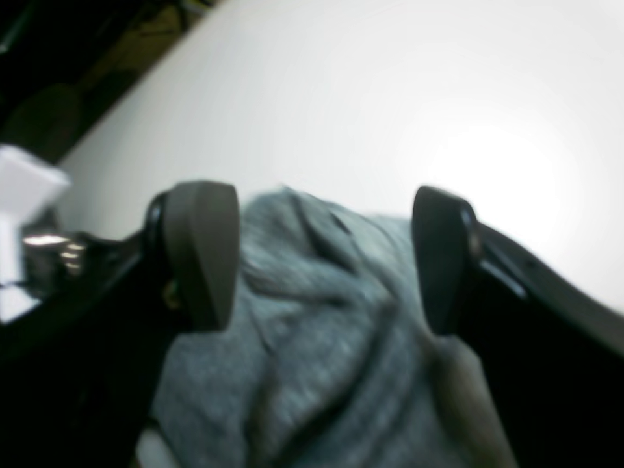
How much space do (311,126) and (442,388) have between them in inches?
8.45

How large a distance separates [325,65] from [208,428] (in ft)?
0.961

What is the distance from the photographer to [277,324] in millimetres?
216

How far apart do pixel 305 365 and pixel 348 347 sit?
0.087 ft

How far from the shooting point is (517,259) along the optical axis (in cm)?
7.0

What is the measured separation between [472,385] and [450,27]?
0.839 feet

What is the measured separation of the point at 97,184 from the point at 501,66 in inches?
17.61

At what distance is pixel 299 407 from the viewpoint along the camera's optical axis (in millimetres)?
182

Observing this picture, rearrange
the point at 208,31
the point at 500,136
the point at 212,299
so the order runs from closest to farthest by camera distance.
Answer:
the point at 212,299
the point at 500,136
the point at 208,31

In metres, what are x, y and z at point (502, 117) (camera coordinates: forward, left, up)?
(0.220, -0.120, 0.074)

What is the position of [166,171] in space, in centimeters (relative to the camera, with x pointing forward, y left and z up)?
(38.0, 15.2, 6.6)

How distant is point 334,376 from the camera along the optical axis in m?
0.181

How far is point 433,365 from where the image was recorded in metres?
0.174

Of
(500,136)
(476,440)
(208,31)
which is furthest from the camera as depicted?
(208,31)

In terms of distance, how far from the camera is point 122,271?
71mm

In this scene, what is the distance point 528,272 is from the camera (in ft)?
0.220

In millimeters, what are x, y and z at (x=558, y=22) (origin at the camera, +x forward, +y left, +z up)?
(230, -165, 142)

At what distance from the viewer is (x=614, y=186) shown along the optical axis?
176mm

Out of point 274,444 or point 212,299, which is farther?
point 274,444

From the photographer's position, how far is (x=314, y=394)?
0.182 m

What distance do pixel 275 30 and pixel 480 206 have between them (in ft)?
0.983

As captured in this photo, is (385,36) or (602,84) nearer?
(602,84)

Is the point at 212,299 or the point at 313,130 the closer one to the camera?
the point at 212,299
